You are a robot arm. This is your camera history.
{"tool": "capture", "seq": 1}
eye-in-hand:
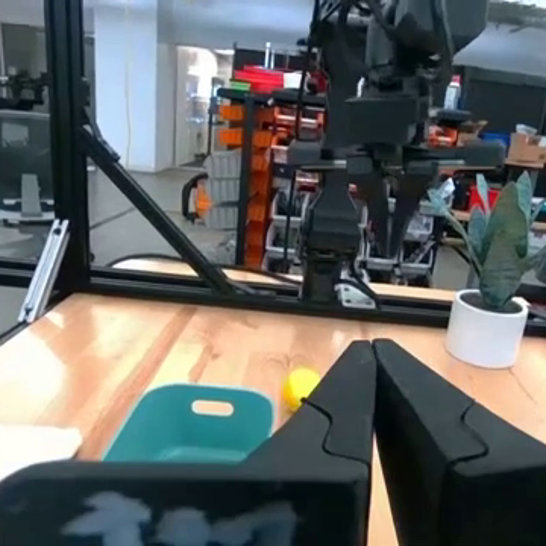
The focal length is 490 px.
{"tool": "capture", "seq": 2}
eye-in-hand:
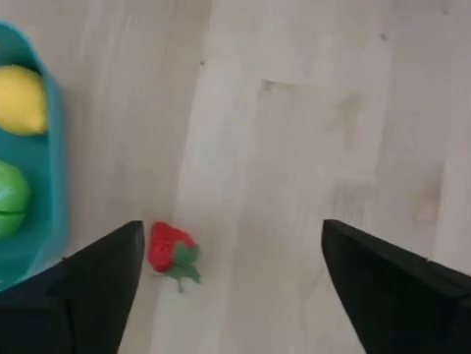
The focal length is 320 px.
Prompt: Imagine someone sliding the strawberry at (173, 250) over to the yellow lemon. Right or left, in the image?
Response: left

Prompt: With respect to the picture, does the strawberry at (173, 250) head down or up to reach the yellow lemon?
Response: up

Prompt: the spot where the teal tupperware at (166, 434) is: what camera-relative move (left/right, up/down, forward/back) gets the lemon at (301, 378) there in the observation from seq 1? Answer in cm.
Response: left by 10.3; down by 2.8; back by 8.3

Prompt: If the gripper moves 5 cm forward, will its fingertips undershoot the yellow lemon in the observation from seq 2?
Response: yes

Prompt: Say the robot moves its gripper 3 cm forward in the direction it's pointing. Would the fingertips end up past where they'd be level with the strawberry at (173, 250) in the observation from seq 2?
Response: no

